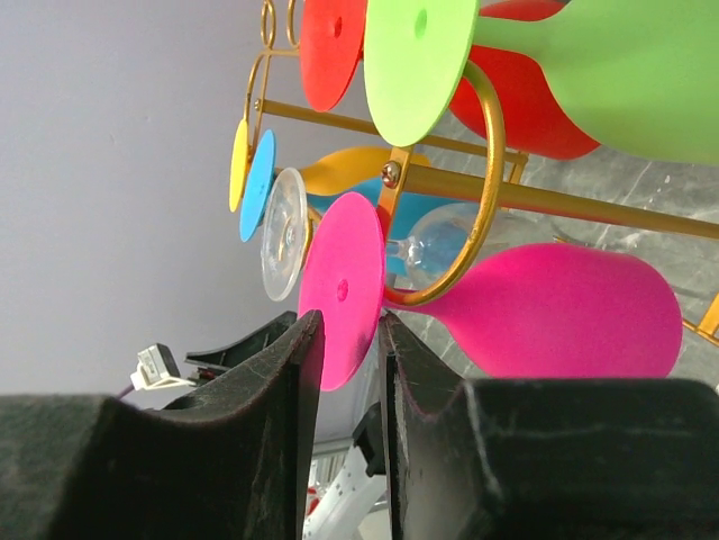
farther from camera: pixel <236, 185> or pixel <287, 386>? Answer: pixel <236, 185>
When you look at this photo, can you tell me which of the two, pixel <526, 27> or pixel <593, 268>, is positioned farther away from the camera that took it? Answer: My answer is pixel <593, 268>.
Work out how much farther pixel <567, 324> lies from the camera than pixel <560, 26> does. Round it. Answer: Around 4 cm deeper.
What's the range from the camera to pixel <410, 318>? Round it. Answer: About 76 cm from the camera.
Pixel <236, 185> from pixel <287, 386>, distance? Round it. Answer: 30 cm or so.
